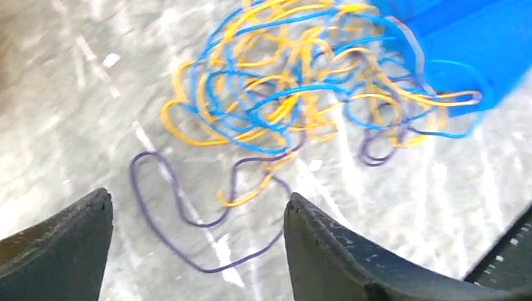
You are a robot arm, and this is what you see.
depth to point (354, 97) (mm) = 297
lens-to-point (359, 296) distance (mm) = 77
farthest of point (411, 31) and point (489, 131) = point (489, 131)
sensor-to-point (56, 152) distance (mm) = 209
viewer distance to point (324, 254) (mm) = 99
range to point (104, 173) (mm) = 219
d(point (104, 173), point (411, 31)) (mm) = 217
